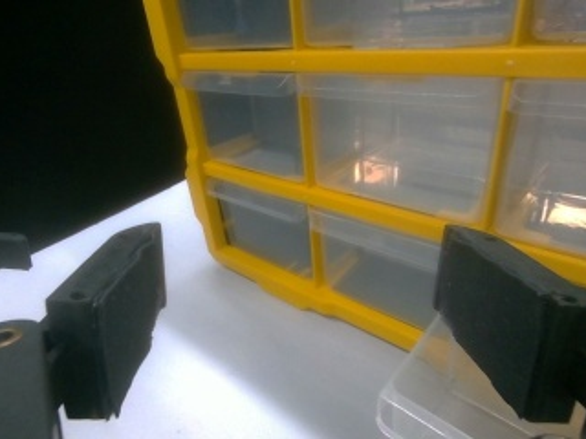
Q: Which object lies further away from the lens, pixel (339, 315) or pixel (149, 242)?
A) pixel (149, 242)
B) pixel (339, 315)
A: B
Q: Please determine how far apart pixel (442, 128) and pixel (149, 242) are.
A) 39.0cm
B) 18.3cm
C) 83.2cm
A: B
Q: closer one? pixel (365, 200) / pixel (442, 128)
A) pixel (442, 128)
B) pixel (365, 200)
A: A
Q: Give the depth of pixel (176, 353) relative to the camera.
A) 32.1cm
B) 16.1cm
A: A
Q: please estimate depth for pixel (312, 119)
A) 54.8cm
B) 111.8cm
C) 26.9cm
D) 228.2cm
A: C
